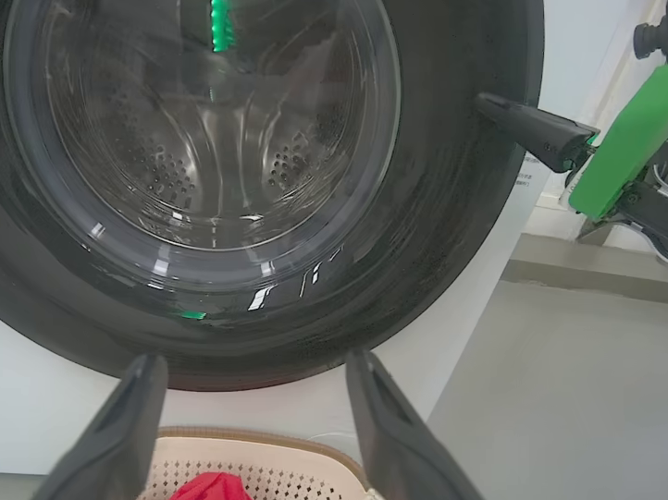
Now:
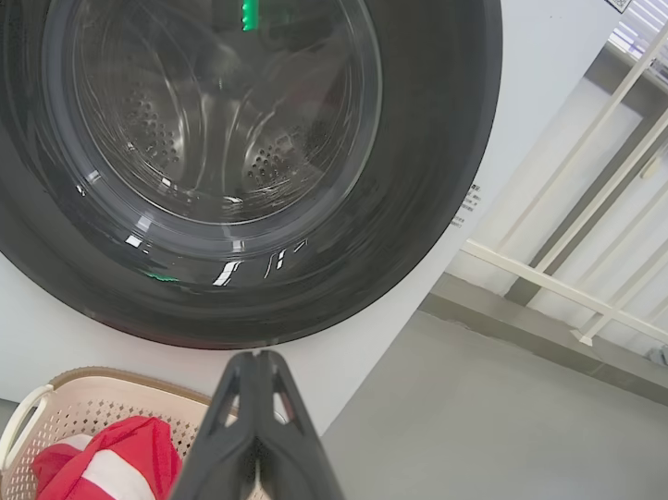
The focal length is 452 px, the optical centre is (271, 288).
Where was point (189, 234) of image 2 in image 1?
[212, 268]
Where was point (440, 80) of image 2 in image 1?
[466, 17]
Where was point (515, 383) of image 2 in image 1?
[615, 335]
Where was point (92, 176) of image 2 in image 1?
[95, 230]
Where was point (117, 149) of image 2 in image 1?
[124, 193]
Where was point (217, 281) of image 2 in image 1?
[251, 307]
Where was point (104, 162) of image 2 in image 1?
[109, 211]
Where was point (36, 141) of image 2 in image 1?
[28, 209]
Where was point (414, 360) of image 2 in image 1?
[496, 335]
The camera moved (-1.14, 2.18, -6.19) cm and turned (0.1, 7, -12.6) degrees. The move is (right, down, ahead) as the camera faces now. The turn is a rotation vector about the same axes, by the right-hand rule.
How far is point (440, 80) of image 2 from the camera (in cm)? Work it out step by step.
Match in image 1: (466, 17)
Lens distortion: too large to triangulate
Depth ~ 37.3 cm
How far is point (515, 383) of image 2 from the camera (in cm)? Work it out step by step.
Match in image 1: (615, 335)
Lens distortion: too large to triangulate
Depth ~ 133.2 cm
